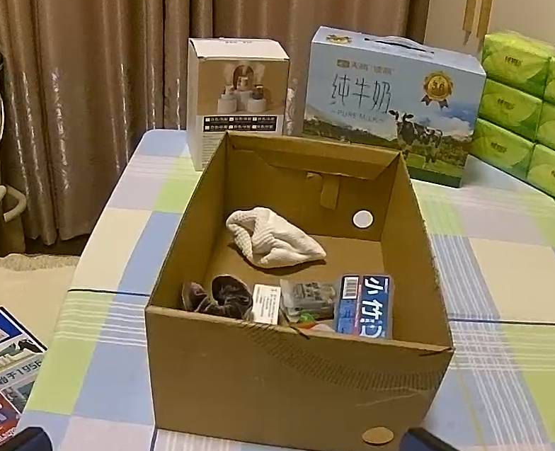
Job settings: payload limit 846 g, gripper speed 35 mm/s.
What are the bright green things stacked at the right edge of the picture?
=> They are plastic-wrapped packs that look like tissue packs.
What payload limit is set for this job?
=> 846 g
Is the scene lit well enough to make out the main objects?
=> Yes, the scene is lit well enough to make out the main objects clearly.
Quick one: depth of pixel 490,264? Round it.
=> around 27 inches
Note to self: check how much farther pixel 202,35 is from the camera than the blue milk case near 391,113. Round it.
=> around 31 inches
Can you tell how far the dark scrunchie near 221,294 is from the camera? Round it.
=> around 18 inches
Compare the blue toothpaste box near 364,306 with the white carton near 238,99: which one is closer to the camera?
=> the blue toothpaste box
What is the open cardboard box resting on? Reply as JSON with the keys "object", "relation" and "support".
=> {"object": "open cardboard box", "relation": "on", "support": "table with a plaid cover"}
